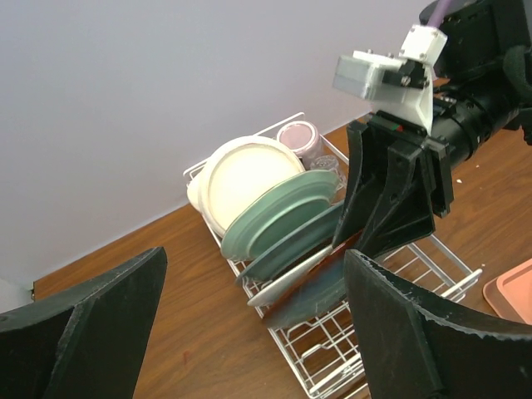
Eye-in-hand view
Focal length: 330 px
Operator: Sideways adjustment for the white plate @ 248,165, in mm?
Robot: Around 27 millimetres left.
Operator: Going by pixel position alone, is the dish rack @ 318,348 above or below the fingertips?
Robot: The dish rack @ 318,348 appears below the fingertips in the picture.
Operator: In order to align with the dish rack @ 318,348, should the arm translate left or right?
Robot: Should be right.
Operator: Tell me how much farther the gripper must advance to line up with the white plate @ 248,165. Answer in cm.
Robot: Something like 31.3 centimetres.
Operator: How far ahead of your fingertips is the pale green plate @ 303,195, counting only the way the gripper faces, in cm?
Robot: Estimated 19.5 centimetres.
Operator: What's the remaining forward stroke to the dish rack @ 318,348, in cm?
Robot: 8.0 centimetres forward.
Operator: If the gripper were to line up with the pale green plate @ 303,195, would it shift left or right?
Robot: Hmm, right.
